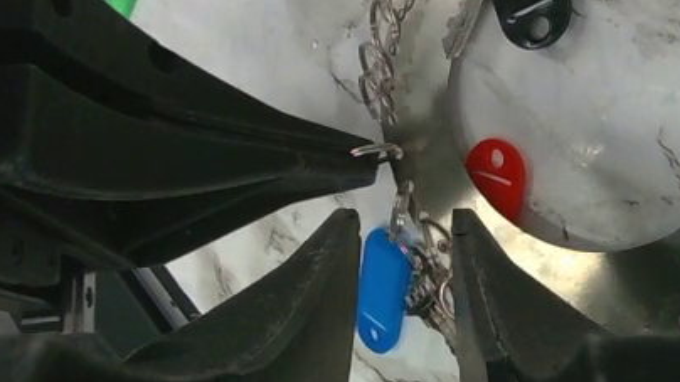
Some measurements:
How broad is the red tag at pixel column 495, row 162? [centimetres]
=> 2.2 cm
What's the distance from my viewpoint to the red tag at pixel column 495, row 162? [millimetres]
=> 207 mm
